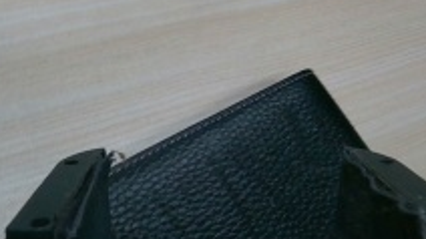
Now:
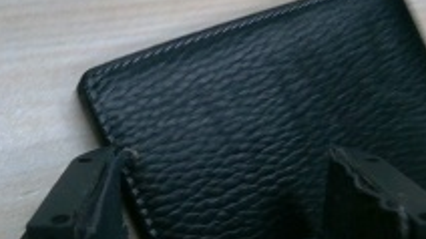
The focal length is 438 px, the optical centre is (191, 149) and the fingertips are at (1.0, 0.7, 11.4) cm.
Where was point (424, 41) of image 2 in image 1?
[346, 117]
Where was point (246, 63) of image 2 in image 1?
[191, 166]
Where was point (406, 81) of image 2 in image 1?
[332, 156]
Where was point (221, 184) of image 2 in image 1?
out of view
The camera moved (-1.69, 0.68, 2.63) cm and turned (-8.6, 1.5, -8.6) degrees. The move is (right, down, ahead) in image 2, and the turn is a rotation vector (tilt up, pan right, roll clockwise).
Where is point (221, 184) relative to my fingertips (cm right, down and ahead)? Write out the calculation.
Match in image 1: out of view, so can't triangulate
Estimated depth ~ 11.7 cm
Right of the camera = (x - centre x) * depth / focal length = (221 - 191) * 11.7 / 438 = 0.8 cm
Down from the camera = (y - centre y) * depth / focal length = (184 - 149) * 11.7 / 438 = 0.9 cm
Offset = (right, down, depth) - fingertips = (0.8, 0.9, 11.7) - (1.0, 0.7, 11.4) = (-0.2, 0.2, 0.3) cm
If I closed now, would that point be between the fingertips? yes
